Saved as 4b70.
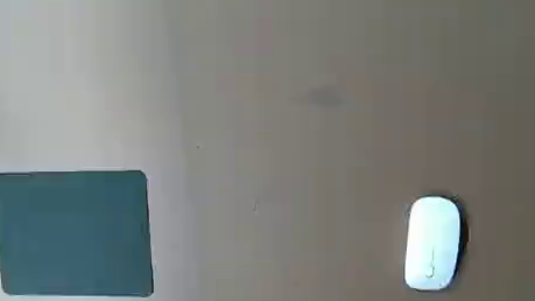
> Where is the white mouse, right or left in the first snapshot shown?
Right.
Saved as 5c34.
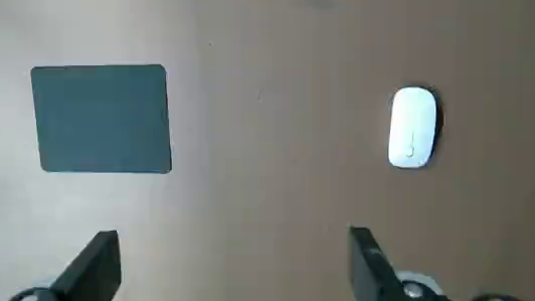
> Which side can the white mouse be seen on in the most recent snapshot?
Right.
